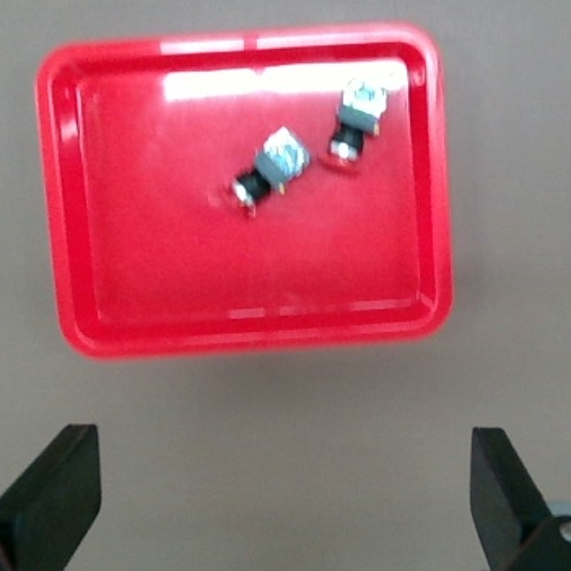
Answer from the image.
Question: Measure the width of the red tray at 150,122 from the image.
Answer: 13.1in, roughly.

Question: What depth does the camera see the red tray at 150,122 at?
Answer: It's roughly 21.3in from the lens.

